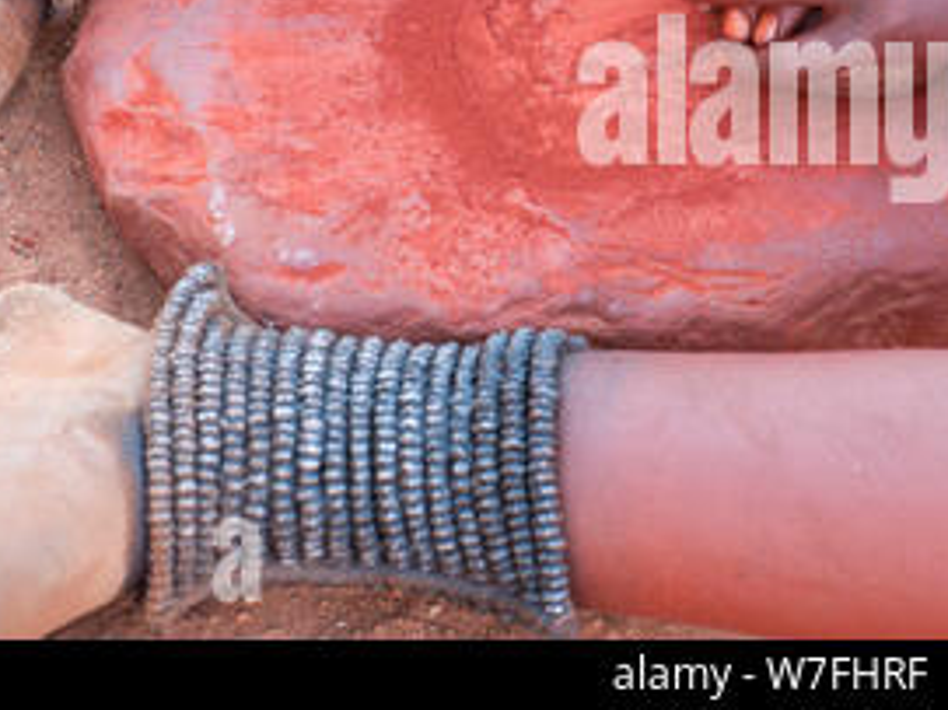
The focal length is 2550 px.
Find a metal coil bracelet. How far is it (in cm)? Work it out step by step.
Pixel: (355, 459)
Edge pixels: (148, 424), (561, 498)
Size in pixels = sqrt((561 - 148)**2 + (498 - 424)**2) = 420 px
Real size ~ 13.4 cm
Depth = focal length * real size / size in pixels = 2550 * 13.4 / 420 = 81.4 cm
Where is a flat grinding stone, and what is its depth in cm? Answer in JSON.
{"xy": [477, 8], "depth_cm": 93.4}
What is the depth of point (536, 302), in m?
0.87
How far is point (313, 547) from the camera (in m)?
0.81
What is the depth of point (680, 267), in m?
0.88
